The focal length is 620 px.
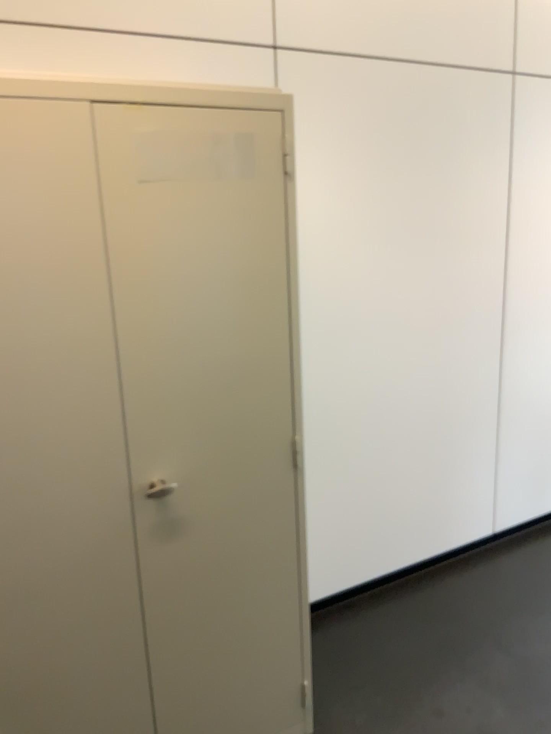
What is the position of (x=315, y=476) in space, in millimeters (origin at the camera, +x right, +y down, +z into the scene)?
(162, 458, 2428)

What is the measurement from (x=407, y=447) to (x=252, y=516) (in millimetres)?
1125

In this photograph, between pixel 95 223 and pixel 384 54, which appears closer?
pixel 95 223

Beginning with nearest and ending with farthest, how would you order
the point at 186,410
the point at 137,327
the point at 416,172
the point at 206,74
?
the point at 137,327 → the point at 186,410 → the point at 206,74 → the point at 416,172

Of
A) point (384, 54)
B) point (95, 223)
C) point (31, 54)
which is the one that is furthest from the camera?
point (384, 54)

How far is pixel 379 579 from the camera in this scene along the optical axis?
107 inches

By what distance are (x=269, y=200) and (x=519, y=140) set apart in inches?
62.7

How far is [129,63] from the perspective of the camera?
71.1 inches

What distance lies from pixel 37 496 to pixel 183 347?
18.9 inches

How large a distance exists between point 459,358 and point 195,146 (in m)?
1.68

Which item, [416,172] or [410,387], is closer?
[416,172]

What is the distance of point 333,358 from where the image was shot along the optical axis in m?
2.36

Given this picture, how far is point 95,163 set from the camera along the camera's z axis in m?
1.35

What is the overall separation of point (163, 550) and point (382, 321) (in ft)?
4.21

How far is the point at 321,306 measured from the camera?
7.54 feet

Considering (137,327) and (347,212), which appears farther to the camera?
(347,212)

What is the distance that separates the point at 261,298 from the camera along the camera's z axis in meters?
1.61

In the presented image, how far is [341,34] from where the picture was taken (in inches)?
84.6

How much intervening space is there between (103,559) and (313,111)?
62.0 inches

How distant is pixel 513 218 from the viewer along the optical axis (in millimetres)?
2705

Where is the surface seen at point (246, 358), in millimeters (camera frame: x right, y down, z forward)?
(-72, -1, 1617)

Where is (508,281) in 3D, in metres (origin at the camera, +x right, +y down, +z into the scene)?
(1.04, -0.35, 2.76)

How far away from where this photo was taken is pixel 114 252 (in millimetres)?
1403
